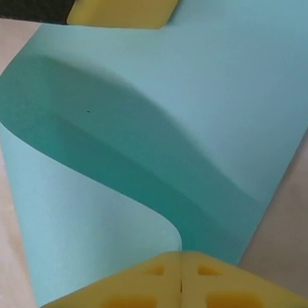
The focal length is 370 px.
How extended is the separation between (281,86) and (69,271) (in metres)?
0.091

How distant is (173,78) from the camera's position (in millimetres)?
115

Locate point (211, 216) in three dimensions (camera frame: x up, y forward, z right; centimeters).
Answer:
(-1.9, 11.2, 1.7)

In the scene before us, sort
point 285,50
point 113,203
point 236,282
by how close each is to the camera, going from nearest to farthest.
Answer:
point 236,282 → point 285,50 → point 113,203

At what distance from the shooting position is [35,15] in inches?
2.68

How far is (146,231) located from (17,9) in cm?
7.6

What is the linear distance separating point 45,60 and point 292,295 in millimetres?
109

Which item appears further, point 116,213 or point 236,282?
point 116,213

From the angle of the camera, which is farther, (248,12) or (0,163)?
(0,163)

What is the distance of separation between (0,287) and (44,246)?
2.8cm

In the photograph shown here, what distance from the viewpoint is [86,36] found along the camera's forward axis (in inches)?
4.96

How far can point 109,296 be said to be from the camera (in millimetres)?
72

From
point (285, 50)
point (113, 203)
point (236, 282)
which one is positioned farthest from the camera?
point (113, 203)

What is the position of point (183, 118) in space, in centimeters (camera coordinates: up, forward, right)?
(1.1, 11.4, 0.9)

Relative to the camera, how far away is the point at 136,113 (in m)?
0.120

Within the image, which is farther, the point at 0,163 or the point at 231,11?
the point at 0,163

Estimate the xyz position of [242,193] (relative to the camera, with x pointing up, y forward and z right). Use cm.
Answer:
(-1.2, 10.8, 2.6)

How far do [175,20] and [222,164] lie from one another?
4.8cm

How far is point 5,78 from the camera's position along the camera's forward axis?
0.138 meters

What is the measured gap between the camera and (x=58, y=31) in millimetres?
130

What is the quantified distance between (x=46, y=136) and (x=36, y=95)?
1.6cm

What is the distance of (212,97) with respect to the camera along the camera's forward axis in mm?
111

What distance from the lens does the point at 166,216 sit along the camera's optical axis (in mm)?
117
